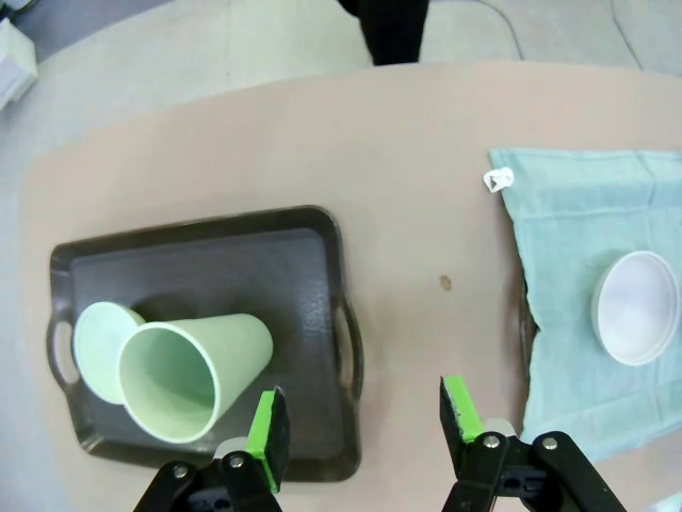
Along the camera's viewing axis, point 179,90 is 1.361 m out.
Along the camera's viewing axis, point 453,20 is 1.247 m out.
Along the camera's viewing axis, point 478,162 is 0.376 m out.
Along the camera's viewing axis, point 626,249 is 0.345 m out.
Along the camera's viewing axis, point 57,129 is 1.465 m out.
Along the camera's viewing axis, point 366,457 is 0.386 m out.
